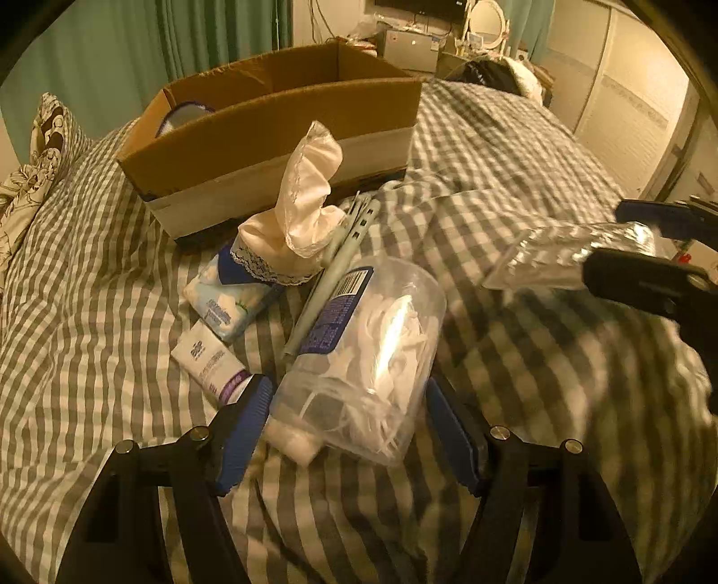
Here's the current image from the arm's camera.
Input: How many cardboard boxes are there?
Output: There is one cardboard box.
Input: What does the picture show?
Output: A gripper reaches for a clear plastic container on a checked bedspread, with a tube, a small packet, a satiny cloth item and an open cardboard box nearby.
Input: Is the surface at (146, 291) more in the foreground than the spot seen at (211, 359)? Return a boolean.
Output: False
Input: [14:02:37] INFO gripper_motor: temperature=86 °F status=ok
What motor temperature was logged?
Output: The logged motor temperature was 86 °F.
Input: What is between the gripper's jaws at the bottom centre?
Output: A clear plastic container of white items
